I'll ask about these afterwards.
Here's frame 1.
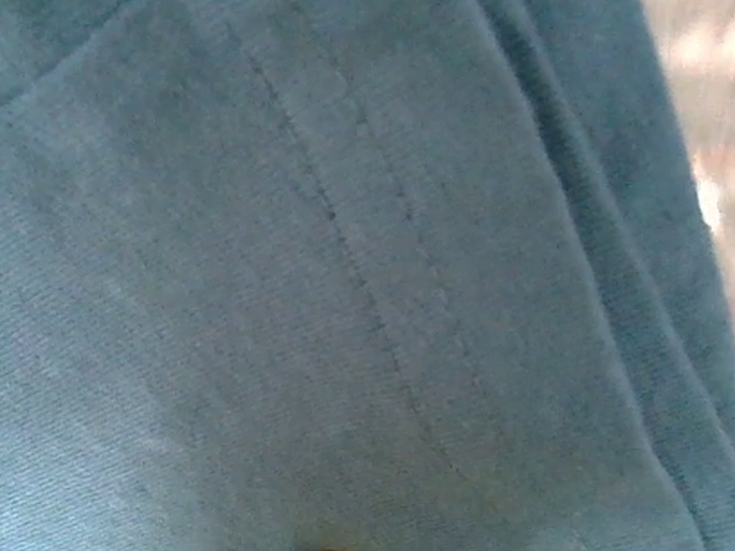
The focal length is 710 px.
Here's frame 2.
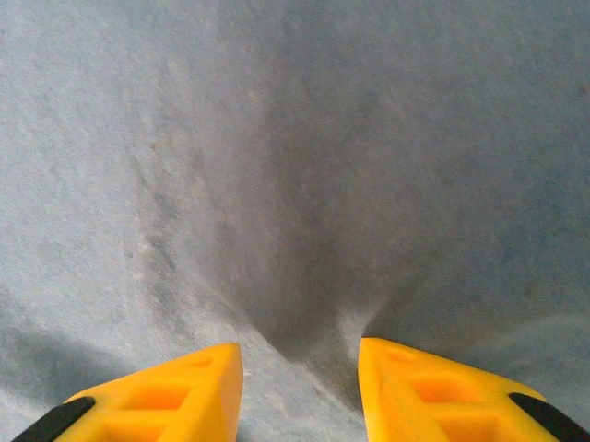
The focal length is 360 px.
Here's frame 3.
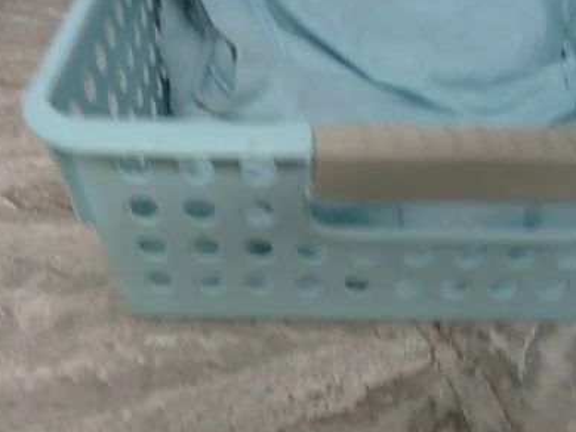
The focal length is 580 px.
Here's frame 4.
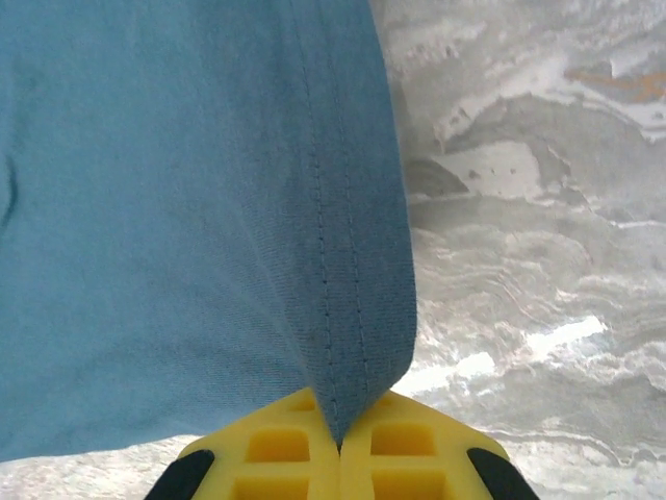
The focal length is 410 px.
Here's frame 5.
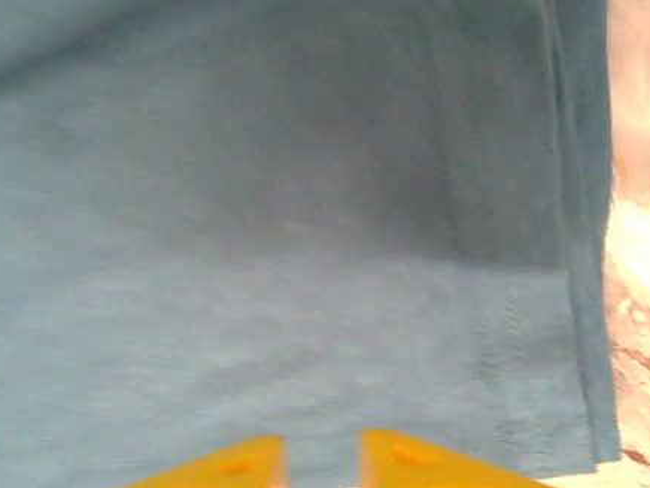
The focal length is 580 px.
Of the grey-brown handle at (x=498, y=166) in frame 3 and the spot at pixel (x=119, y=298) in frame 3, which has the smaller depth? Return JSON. {"result": "grey-brown handle at (x=498, y=166) in frame 3"}
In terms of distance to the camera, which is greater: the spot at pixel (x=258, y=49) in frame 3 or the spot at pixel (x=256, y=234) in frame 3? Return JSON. {"result": "spot at pixel (x=258, y=49) in frame 3"}
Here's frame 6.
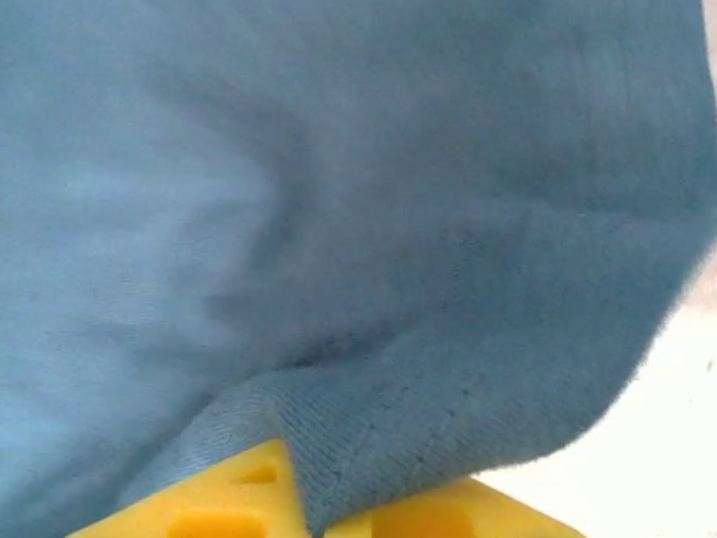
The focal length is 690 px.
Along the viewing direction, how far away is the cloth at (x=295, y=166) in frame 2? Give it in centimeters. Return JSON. {"result_cm": 8.6}
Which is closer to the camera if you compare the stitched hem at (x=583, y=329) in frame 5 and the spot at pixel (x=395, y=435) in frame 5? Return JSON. {"result": "spot at pixel (x=395, y=435) in frame 5"}
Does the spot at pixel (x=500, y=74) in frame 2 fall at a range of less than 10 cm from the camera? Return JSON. {"result": true}
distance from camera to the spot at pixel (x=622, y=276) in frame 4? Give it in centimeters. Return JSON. {"result_cm": 13.7}
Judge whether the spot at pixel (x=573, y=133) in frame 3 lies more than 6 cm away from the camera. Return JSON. {"result": true}
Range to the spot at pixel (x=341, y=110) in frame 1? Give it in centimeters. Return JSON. {"result_cm": 6.5}
